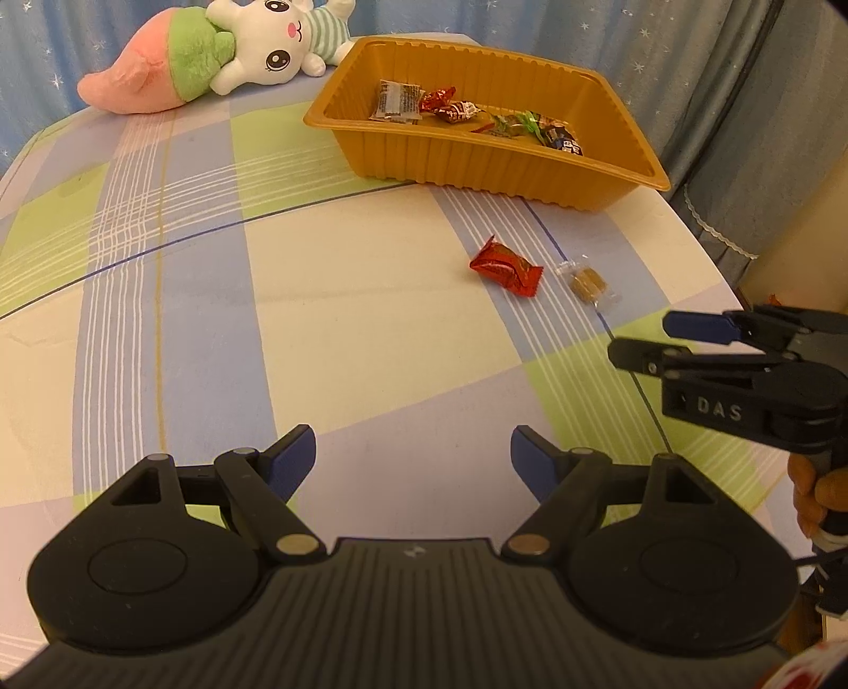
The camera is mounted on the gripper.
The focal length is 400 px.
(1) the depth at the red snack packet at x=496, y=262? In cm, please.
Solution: around 24.9 centimetres
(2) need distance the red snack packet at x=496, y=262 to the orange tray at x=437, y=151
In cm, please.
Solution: around 9.2 centimetres
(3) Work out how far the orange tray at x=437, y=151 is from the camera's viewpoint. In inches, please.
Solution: around 10.3 inches
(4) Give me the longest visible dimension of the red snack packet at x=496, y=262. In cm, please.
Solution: around 4.5 centimetres
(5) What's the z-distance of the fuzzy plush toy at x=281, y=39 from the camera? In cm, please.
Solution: around 33.7 centimetres
